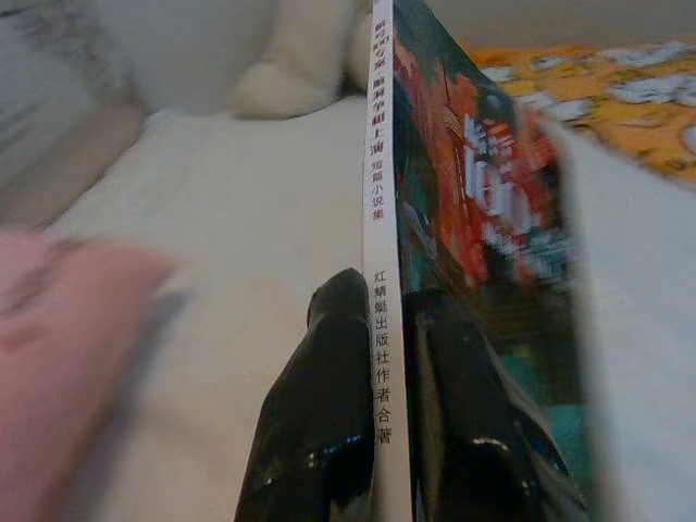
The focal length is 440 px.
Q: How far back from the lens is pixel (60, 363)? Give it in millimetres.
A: around 267 millimetres
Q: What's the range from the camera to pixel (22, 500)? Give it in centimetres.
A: around 21.9 centimetres
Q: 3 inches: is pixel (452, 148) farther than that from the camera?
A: yes
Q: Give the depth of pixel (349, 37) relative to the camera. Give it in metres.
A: around 0.939 metres
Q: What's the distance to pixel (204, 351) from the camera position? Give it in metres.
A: around 0.384 metres
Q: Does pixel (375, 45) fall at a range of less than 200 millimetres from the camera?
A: yes
